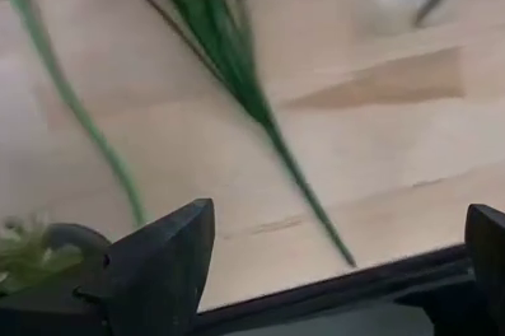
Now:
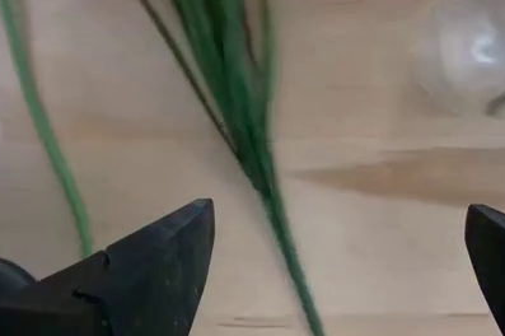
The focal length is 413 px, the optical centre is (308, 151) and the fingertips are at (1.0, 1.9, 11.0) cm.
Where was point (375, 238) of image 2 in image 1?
[354, 139]
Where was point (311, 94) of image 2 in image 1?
[285, 41]
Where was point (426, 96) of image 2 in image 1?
[370, 25]
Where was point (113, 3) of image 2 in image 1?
out of view
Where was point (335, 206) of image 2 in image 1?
[321, 121]
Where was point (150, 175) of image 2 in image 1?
[175, 132]
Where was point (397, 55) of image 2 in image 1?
out of view
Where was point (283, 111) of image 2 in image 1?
[267, 59]
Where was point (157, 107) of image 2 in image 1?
[167, 78]
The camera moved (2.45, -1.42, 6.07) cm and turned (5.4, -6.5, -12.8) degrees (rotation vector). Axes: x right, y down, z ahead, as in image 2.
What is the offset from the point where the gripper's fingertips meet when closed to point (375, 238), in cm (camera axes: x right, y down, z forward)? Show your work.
In image 1: (354, 139)
Lens distortion: small
Without the rotation = (354, 139) rotated by (-5.4, 6.5, 12.8) degrees = (399, 194)
Shift in y = 194 - 238 = -44 px
Pixels from centre = 194 - 151 = 43 px
Depth = (focal length × move down - pixels from centre × move ahead) / shift = (413 × (-1.42) - 43 × 6.07) / (-44) = (-586.46 - 261.01) / (-44) = -847.47 / (-44) = 19.3 cm
Right of the camera = (x - centre x) × depth / focal length = (375 - 308) × 19.3 / 413 = 3.1 cm
Down from the camera = (y - centre y) × depth / focal length = (238 - 151) × 19.3 / 413 = 4.1 cm
From the fingertips = (right, down, depth) - fingertips = (3.1, 4.1, 19.3) - (1.0, 1.9, 11.0) = (2.1, 2.2, 8.3) cm
Between the fingers? no
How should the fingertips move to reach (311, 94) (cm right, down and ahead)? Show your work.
In image 1: (285, 41)
Lens distortion: small
Without the rotation = (285, 41) rotated by (-5.4, 6.5, 12.8) degrees = (352, 84)
Shift in x = 352 - 311 = 41 px
Pixels from centre = 352 - 308 = 44 px
Depth = (focal length × move right - pixels from centre × move ahead) / shift = (413 × 2.45 - 44 × 6.07) / 41 = (1011.85 - 267.08) / 41 = 744.77 / 41 = 18.2 cm
Right of the camera = (x - centre x) × depth / focal length = (311 - 308) × 18.2 / 413 = 0.1 cm
Down from the camera = (y - centre y) × depth / focal length = (94 - 151) × 18.2 / 413 = -2.5 cm
From the fingertips = (right, down, depth) - fingertips = (0.1, -2.5, 18.2) - (1.0, 1.9, 11.0) = (-0.9, -4.4, 7.2) cm
Between the fingers? no
